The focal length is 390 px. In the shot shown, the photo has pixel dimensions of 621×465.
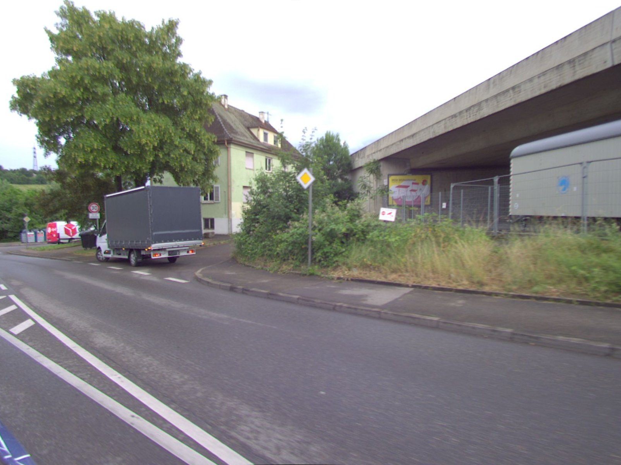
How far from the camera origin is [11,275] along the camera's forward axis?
15.2 metres

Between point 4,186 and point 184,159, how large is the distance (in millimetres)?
61703

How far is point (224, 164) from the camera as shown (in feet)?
100

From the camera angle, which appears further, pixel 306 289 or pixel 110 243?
pixel 110 243

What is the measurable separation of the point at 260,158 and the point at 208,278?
963 inches

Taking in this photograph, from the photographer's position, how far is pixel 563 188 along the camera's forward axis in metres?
11.4

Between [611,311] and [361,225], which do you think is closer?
[611,311]

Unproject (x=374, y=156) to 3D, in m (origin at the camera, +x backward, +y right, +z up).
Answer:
(-36.16, 5.94, 6.87)

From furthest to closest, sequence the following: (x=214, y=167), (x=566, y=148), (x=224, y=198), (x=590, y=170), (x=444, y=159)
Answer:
(x=224, y=198) > (x=444, y=159) > (x=214, y=167) > (x=566, y=148) > (x=590, y=170)

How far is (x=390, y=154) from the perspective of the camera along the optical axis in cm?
3230

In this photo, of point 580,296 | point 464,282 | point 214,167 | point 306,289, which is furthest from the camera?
point 214,167

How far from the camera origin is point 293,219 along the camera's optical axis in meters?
12.8

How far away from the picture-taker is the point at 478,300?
6852 mm

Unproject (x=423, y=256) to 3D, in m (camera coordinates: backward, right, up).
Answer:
(-8.93, 2.56, -0.54)

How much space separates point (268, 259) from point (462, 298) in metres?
7.12

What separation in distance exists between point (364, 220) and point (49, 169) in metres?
24.0

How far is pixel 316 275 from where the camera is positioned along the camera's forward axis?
33.4ft

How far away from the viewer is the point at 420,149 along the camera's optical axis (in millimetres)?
30316

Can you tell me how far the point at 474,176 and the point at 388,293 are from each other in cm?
2957

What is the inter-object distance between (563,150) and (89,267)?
18.6 m

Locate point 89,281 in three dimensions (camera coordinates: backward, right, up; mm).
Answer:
(-12505, -7279, -1557)

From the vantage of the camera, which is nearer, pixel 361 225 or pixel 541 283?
pixel 541 283

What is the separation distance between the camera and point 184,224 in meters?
15.9
